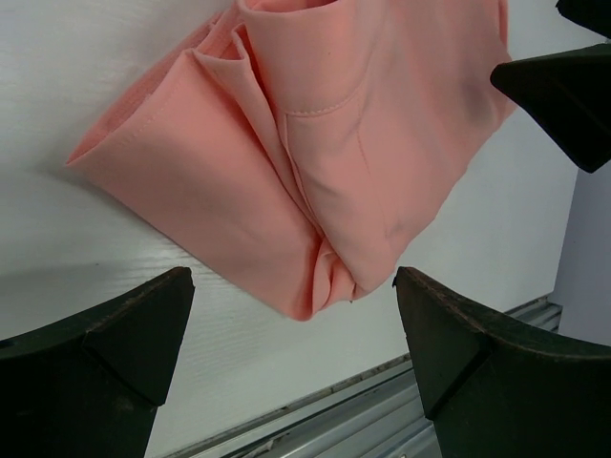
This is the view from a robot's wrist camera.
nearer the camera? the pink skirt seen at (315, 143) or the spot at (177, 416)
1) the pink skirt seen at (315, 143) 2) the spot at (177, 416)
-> 1
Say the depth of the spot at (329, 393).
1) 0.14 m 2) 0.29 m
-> 2
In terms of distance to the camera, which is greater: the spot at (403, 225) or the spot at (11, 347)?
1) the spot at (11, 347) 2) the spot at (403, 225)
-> 2
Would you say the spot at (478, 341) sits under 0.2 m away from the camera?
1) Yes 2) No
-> 1
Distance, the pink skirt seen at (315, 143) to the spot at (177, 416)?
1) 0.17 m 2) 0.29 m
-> 1
